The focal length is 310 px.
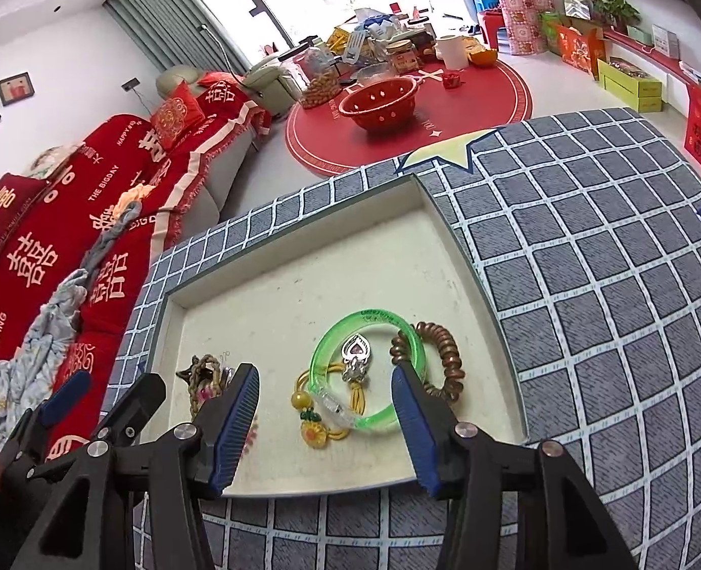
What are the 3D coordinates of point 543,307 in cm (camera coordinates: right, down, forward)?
(12.5, 1.3, 17.2)

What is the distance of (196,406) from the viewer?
0.724 ft

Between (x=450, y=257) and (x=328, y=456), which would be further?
(x=450, y=257)

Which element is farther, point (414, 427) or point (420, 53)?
point (420, 53)

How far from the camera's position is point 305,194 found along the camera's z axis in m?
0.355

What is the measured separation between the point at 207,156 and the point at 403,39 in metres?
1.046

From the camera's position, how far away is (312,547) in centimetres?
13.9

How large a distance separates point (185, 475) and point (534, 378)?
17.5 cm

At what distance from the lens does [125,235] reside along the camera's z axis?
3.110ft

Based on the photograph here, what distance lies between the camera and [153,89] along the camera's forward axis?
208.9cm

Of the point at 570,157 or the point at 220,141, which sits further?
the point at 220,141

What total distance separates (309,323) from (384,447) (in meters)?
0.113

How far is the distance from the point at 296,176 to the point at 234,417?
1.608m

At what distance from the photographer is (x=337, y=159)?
0.617 m

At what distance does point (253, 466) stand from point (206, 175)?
4.610 feet

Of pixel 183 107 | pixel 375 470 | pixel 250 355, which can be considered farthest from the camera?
pixel 183 107

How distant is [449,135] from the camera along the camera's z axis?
514 mm

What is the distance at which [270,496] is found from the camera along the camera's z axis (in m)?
0.138

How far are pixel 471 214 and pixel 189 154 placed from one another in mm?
1478

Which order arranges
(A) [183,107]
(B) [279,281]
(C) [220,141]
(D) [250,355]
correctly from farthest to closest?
(A) [183,107], (C) [220,141], (B) [279,281], (D) [250,355]

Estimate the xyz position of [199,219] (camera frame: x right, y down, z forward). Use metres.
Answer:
(-0.638, -0.285, 1.194)

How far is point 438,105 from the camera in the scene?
0.593 meters

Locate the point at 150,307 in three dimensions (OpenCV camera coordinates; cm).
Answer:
(-28.5, 3.1, 37.9)
